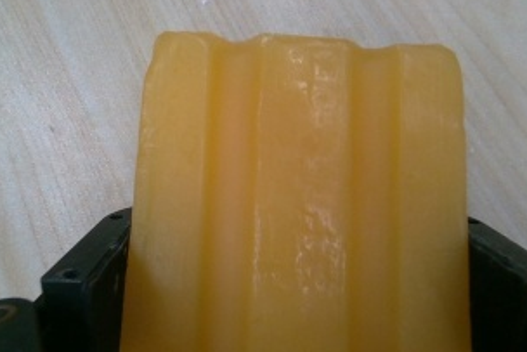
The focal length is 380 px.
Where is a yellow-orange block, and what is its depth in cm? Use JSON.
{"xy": [297, 299], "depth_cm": 7.3}
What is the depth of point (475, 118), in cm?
11.2
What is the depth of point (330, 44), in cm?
8.1
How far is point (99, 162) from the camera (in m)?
0.110
